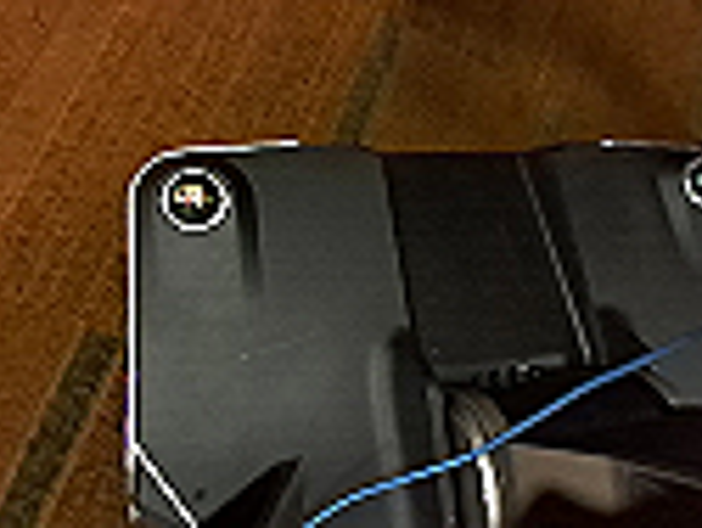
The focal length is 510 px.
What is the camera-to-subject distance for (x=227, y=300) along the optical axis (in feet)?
1.393

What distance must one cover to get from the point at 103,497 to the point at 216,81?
0.575 m

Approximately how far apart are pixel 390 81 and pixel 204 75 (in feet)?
0.925

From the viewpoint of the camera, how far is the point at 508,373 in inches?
18.61

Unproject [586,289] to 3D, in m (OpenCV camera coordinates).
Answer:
(0.236, 0.025, 0.498)

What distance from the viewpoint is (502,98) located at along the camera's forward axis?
2.812 ft

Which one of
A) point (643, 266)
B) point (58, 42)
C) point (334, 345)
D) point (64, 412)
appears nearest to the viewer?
point (334, 345)

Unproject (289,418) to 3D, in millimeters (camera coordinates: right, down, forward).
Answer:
(-48, 121, 403)

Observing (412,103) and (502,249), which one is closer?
(502,249)

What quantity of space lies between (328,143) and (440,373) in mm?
442

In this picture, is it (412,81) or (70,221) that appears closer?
(70,221)

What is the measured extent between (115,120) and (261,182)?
1.259ft

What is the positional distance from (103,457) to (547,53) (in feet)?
3.057

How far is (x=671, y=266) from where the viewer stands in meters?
0.528

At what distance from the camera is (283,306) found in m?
0.430

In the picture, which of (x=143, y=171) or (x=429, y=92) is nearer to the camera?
(x=143, y=171)

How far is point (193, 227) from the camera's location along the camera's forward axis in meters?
0.434

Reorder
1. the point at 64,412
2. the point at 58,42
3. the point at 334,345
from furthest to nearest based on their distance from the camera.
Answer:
1. the point at 58,42
2. the point at 64,412
3. the point at 334,345

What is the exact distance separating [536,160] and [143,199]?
1.308ft

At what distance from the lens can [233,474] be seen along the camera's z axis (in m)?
0.390

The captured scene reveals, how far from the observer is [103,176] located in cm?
70.9

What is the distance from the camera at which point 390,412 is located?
15.98 inches

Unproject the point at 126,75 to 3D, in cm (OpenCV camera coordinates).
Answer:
(-31.4, -26.5, 73.7)
